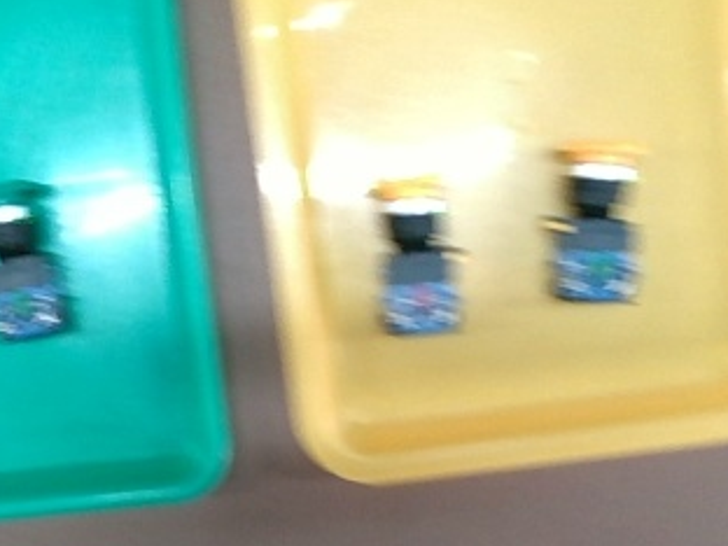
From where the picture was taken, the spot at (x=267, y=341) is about 46.8 cm away.
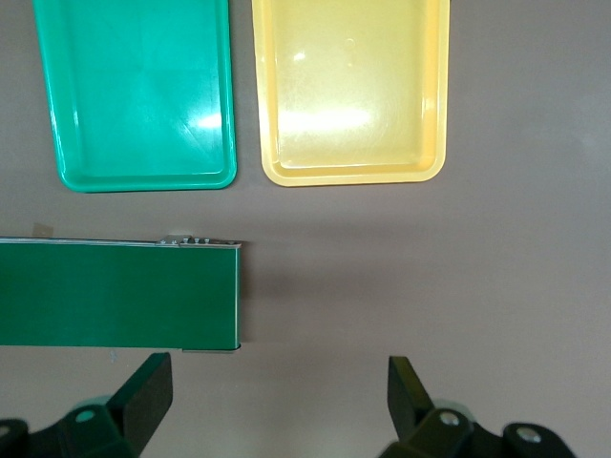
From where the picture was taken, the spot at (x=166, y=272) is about 50.5 cm away.
